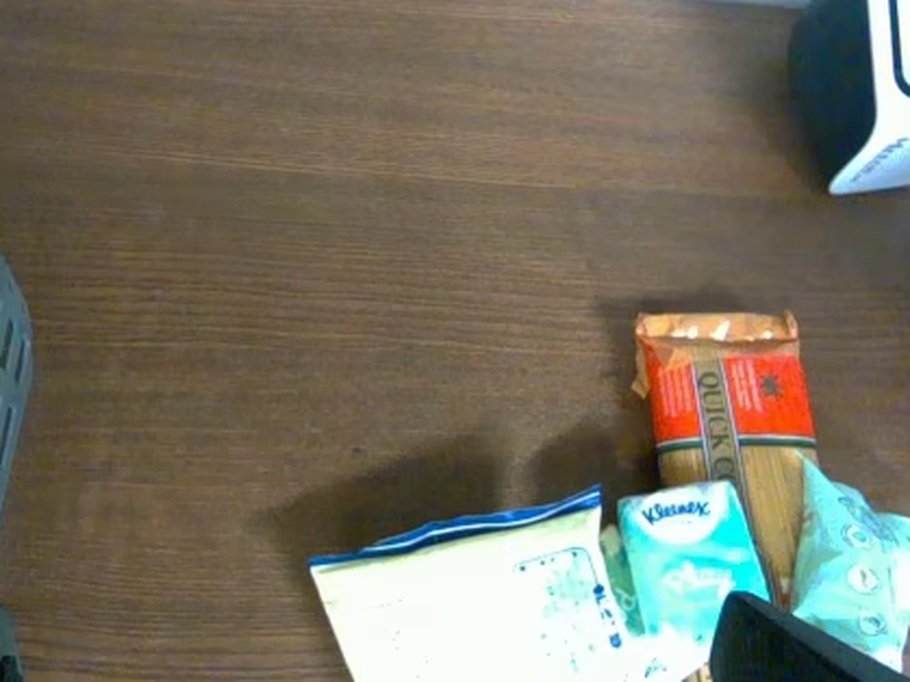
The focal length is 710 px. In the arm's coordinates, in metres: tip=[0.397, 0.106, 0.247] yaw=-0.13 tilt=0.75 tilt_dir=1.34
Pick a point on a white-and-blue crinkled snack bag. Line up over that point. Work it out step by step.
White-and-blue crinkled snack bag: at (856, 581)
Spot straight below the gripper: (314, 607)
Error right in the image ~ 0.237 m
Error up in the image ~ 0.015 m
Image right, in the arm's axes = (cos(yaw), sin(yaw)) = (cos(-0.13), sin(-0.13)) = (0.992, -0.130)
Image up, in the arm's axes = (-sin(yaw), cos(yaw)) = (0.130, 0.992)
Move = error right * image right + error up * image up = 0.237 * (0.992, -0.130) + 0.015 * (0.130, 0.992) = (0.237, -0.016) m
New position = tip + move = (0.397, 0.106) + (0.237, -0.016) = (0.634, 0.090) m
Length of the move = sqrt(0.237**2 + (-0.016)**2) = 0.238 m
Lined up before the move (within 0.02 m)? 0.238 >= 0.02, so no
